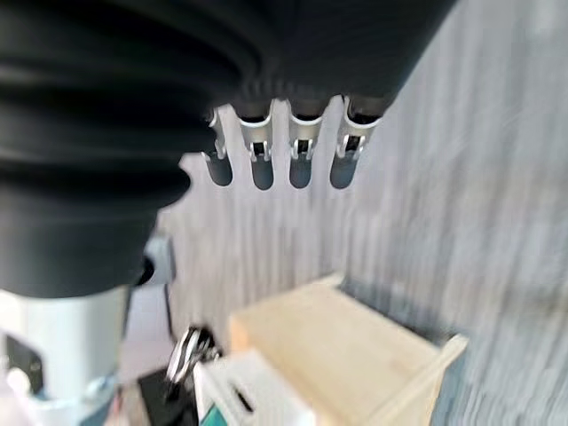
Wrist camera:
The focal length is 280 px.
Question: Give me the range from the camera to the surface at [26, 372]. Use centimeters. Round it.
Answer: Along the camera's viewing axis, the surface at [26, 372] is 7 cm out.

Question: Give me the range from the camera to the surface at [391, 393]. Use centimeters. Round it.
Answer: Along the camera's viewing axis, the surface at [391, 393] is 50 cm out.

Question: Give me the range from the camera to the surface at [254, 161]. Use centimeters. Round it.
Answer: Along the camera's viewing axis, the surface at [254, 161] is 16 cm out.

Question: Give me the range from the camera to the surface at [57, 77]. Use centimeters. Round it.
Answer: Along the camera's viewing axis, the surface at [57, 77] is 5 cm out.

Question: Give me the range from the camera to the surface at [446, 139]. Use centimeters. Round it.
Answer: Along the camera's viewing axis, the surface at [446, 139] is 58 cm out.

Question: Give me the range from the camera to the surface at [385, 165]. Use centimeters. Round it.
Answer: Along the camera's viewing axis, the surface at [385, 165] is 69 cm out.

